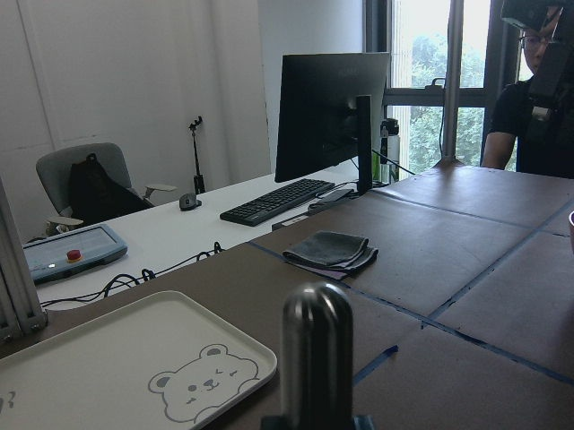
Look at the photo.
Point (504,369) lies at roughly 45.4 centimetres from the camera.
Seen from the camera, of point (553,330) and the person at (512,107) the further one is the person at (512,107).
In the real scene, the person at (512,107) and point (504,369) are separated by 129.6 centimetres, point to point.
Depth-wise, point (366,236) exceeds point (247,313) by 22.9 centimetres.
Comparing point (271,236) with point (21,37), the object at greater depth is point (21,37).
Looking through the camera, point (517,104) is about 147.2 centimetres away.
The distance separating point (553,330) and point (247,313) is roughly 39.4 centimetres.
